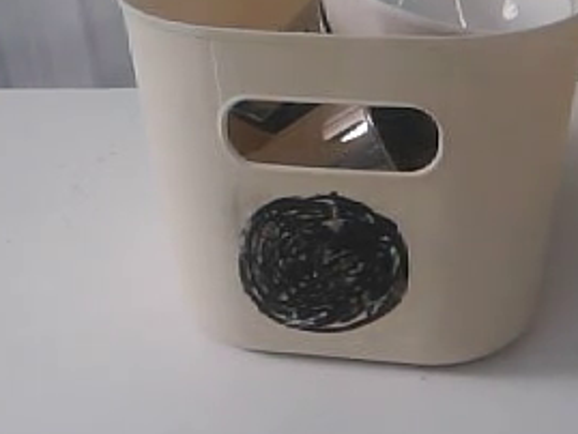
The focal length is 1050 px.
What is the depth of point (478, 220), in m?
0.39
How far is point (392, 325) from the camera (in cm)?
42.1
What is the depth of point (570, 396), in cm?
42.2
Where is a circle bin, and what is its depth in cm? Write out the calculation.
Position in the image: (424, 263)
Endpoints: (147, 123), (568, 123)
Span in pixels = 568 − 147 = 421 px
True span ≈ 15.5 cm
Distance = focal length × true span ÷ span in pixels = 1050 × 15.5 ÷ 421 = 38.7 cm
